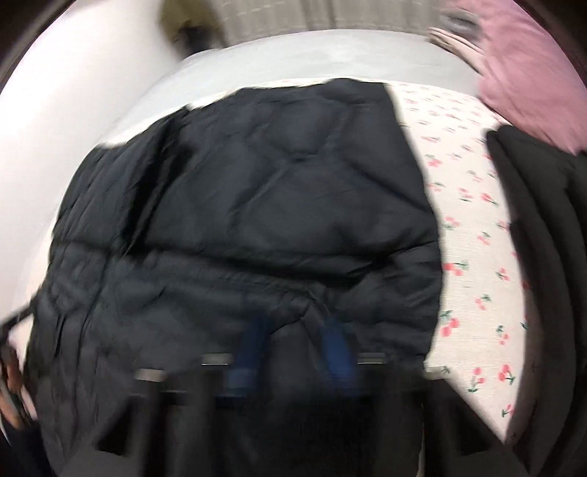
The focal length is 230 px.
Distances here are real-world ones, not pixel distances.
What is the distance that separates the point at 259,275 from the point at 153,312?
0.077 meters

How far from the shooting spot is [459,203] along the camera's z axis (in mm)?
152

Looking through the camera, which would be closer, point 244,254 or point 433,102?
point 244,254

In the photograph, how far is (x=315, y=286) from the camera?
0.109 m

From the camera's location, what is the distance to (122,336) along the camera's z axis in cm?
12.1

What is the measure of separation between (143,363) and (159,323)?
0.031 m

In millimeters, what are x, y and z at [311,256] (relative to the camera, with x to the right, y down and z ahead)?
(9, 0, 110)

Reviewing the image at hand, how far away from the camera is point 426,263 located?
100 millimetres

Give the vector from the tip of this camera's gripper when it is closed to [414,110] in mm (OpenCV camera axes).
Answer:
(158, -228, 92)

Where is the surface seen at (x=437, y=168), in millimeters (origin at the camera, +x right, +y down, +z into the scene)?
(137, -83, 172)

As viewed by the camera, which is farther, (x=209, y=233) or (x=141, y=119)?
(x=141, y=119)

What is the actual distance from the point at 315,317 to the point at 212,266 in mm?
64

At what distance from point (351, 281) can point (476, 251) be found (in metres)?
0.114

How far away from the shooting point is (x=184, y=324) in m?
0.113

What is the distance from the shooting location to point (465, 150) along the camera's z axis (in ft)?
0.579

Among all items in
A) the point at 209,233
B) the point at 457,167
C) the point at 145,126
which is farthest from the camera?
the point at 145,126

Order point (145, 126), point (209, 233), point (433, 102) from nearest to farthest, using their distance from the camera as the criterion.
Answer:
point (209, 233) → point (433, 102) → point (145, 126)

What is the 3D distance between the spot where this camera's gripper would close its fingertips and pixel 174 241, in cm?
9.0

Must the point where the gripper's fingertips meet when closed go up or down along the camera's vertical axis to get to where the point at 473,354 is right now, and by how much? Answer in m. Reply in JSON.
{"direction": "down", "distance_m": 0.027}

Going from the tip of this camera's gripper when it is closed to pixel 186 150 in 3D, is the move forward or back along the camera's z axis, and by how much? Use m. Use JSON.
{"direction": "forward", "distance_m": 0.055}

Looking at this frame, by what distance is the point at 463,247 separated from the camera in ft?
0.443

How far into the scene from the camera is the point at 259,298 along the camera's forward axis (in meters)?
0.110

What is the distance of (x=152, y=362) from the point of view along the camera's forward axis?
0.355 ft

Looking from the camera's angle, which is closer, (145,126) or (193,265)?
(193,265)

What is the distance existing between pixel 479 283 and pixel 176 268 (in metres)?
0.205

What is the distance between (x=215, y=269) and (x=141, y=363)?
0.271 feet

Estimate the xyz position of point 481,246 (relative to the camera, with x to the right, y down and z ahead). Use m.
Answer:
(0.147, -0.008, 0.131)
